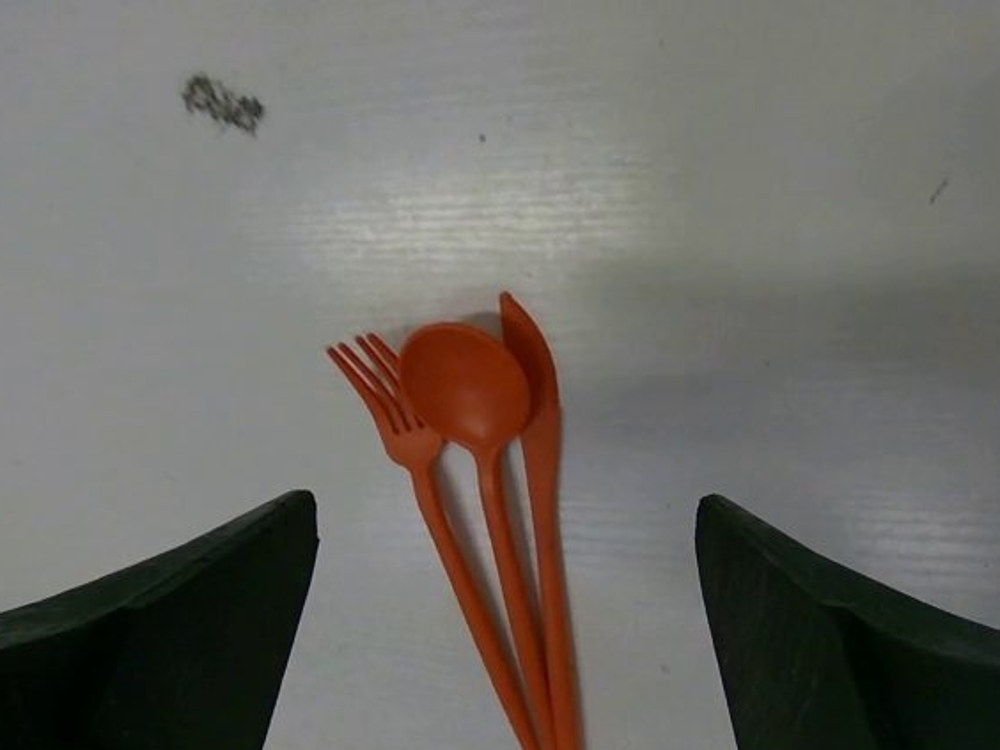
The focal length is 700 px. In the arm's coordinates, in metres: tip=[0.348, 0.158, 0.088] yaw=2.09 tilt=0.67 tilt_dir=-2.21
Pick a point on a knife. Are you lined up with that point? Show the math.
Knife: pixel (543, 463)
Spot straight below the gripper: (581, 426)
Offset right in the picture ~ -0.012 m
Offset up in the picture ~ -0.013 m
Picture right, in the arm's axes = (cos(yaw), sin(yaw)) = (cos(2.09), sin(2.09)) = (-0.496, 0.868)
Picture up, in the arm's axes = (-sin(yaw), cos(yaw)) = (-0.868, -0.496)
Move = offset right * picture right + offset up * picture up = -0.012 * (-0.496, 0.868) + (-0.013) * (-0.868, -0.496) = (0.017, -0.004) m
New position = tip + move = (0.348, 0.158) + (0.017, -0.004) = (0.365, 0.154) m
Length of the move = sqrt(0.017**2 + (-0.004)**2) = 0.017 m
Lined up (within 0.02 m)? 0.017 < 0.02, so yes
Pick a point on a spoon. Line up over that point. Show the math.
Spoon: pixel (467, 382)
Spot straight below the gripper: (581, 426)
Offset right in the picture ~ -0.032 m
Offset up in the picture ~ 0.014 m
Picture right, in the arm's axes = (cos(yaw), sin(yaw)) = (cos(2.09), sin(2.09)) = (-0.496, 0.868)
Picture up, in the arm's axes = (-sin(yaw), cos(yaw)) = (-0.868, -0.496)
Move = offset right * picture right + offset up * picture up = -0.032 * (-0.496, 0.868) + 0.014 * (-0.868, -0.496) = (0.004, -0.035) m
New position = tip + move = (0.348, 0.158) + (0.004, -0.035) = (0.352, 0.123) m
Length of the move = sqrt(0.004**2 + (-0.035)**2) = 0.035 m
Lined up already (within 0.02 m)? 0.035 >= 0.02, so no
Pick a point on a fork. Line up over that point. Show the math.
Fork: pixel (422, 476)
Spot straight below the gripper: (581, 426)
Offset right in the picture ~ -0.052 m
Offset up in the picture ~ -0.020 m
Picture right, in the arm's axes = (cos(yaw), sin(yaw)) = (cos(2.09), sin(2.09)) = (-0.496, 0.868)
Picture up, in the arm's axes = (-sin(yaw), cos(yaw)) = (-0.868, -0.496)
Move = offset right * picture right + offset up * picture up = -0.052 * (-0.496, 0.868) + (-0.020) * (-0.868, -0.496) = (0.043, -0.035) m
New position = tip + move = (0.348, 0.158) + (0.043, -0.035) = (0.391, 0.123) m
Length of the move = sqrt(0.043**2 + (-0.035)**2) = 0.055 m
Lined up already (within 0.02 m)? 0.055 >= 0.02, so no
